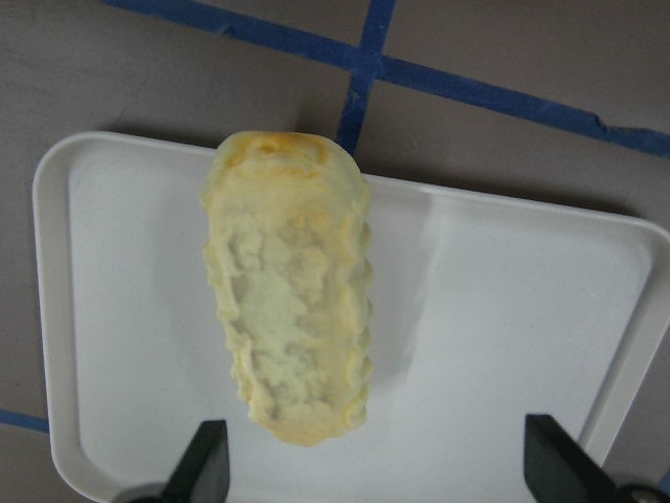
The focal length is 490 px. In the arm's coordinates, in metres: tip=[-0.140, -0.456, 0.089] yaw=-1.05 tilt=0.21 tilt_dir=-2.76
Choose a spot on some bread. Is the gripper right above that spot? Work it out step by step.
Bread: pixel (287, 196)
Where the gripper would land: (368, 352)
Error right in the image ≈ -0.029 m
Error up in the image ≈ 0.070 m
Image right, in the arm's axes = (cos(yaw), sin(yaw)) = (cos(-1.05), sin(-1.05)) = (0.498, -0.867)
Image up, in the arm's axes = (-sin(yaw), cos(yaw)) = (0.867, 0.498)
Move = error right × image right + error up × image up = -0.029 × (0.498, -0.867) + 0.070 × (0.867, 0.498) = (0.046, 0.060) m
New position = tip + move = (-0.140, -0.456) + (0.046, 0.060) = (-0.094, -0.396) m
Distance to move = √(0.046² + 0.060²) = 0.076 m
Lined up (within 0.02 m)? 0.076 ≥ 0.02, so no
